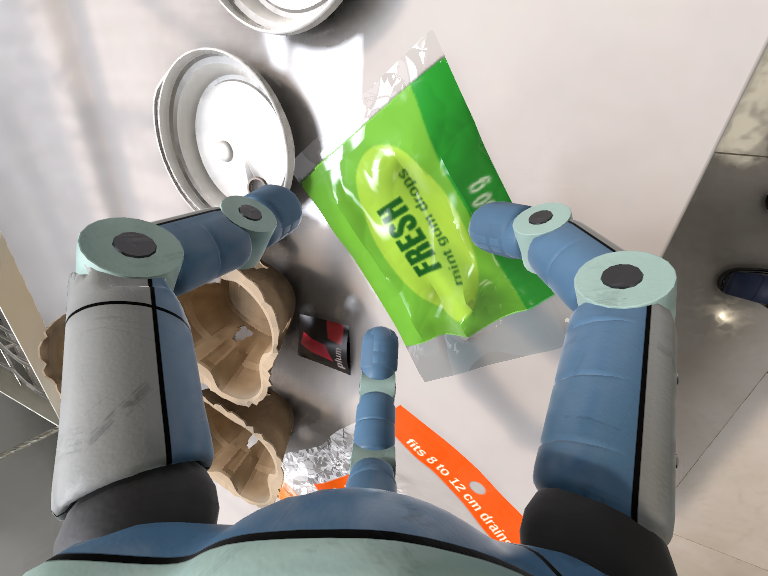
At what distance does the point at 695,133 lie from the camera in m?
0.120

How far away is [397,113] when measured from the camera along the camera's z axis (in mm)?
150

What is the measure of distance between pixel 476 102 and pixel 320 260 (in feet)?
0.406

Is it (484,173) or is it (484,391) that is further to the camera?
(484,391)

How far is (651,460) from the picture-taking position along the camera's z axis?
46 millimetres

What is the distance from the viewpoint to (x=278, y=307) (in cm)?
19.0

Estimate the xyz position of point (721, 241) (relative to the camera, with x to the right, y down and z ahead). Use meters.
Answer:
(0.806, -0.111, 0.773)

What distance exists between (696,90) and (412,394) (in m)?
0.203

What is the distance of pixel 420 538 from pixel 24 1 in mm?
379

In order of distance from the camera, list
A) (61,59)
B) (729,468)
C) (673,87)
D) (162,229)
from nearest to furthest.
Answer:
1. (162,229)
2. (673,87)
3. (61,59)
4. (729,468)

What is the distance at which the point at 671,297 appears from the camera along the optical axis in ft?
0.206

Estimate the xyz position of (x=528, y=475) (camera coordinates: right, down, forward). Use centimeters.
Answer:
(9.6, 12.4, 21.4)

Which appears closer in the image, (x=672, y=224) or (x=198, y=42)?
(x=672, y=224)

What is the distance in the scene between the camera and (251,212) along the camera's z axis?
0.316 ft

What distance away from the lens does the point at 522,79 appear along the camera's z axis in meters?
0.133

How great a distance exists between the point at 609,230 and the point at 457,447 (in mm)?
169

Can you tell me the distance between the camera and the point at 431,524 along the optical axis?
2.9 cm

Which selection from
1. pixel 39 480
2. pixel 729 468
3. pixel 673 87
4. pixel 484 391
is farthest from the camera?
pixel 729 468

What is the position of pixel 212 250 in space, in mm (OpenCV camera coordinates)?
(-43, -9, 81)

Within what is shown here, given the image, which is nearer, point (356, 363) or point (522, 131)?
point (522, 131)

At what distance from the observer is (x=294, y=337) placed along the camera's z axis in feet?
0.814

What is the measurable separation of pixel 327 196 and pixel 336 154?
2.3 cm

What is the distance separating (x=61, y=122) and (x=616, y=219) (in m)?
0.384
